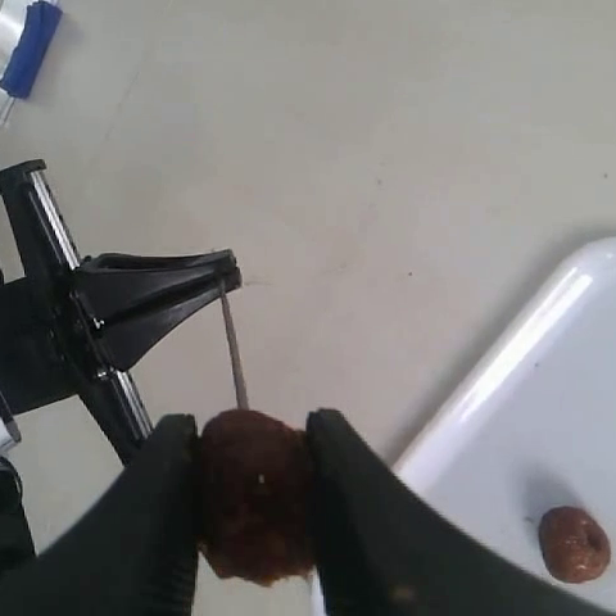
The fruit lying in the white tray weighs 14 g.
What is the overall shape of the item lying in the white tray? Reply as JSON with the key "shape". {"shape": "roundish"}
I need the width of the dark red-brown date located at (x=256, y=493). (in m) 0.018 metres
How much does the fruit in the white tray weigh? The fruit in the white tray weighs 14 g.
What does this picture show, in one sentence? It shows two grippers working together with a thin stick and a wrinkled reddish-brown fruit, next to a white tray holding another such fruit.
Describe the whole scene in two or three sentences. A wrinkled reddish-brown fruit is held between dark gripper fingers at the bottom of the view, while another black gripper on the left holds a thin stick that reaches to it. A similar fruit sits in a white tray at the lower right. Everything is above a pale, plain surface, with a blue item in the top left corner.
